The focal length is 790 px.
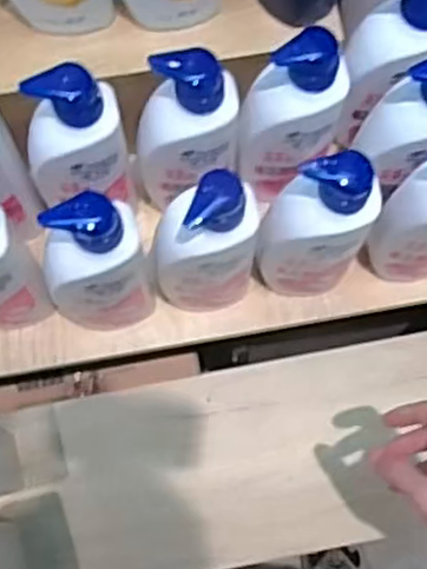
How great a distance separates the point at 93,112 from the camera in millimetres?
574

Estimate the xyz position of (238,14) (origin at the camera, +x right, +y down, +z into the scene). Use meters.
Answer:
(0.020, -0.217, 0.645)

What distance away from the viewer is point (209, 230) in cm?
56.6

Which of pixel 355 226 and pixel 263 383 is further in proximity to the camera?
pixel 263 383

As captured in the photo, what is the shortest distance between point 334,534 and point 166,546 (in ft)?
0.564

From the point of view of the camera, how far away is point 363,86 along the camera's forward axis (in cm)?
65.9

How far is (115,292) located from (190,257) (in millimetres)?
80

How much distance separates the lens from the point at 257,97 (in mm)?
622

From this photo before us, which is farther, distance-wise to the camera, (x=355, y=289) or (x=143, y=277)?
(x=355, y=289)

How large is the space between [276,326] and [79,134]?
0.839ft

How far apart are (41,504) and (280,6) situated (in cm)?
53.5

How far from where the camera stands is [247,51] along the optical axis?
2.107 ft

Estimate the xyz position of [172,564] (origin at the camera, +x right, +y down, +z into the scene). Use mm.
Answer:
(-41, 285, 796)

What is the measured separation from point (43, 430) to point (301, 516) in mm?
285

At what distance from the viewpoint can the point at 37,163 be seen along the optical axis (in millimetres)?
628

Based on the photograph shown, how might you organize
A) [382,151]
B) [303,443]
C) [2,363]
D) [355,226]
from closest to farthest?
1. [355,226]
2. [382,151]
3. [2,363]
4. [303,443]

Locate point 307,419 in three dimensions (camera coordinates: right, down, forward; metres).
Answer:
(0.098, 0.143, 0.831)

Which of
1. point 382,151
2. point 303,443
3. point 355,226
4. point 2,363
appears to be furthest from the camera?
point 303,443

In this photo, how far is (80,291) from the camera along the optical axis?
59.3 cm

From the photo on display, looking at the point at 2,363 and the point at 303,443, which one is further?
the point at 303,443

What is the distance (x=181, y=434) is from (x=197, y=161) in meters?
0.325

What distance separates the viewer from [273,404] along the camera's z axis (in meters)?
0.837

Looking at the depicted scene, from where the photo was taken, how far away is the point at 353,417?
2.722 feet
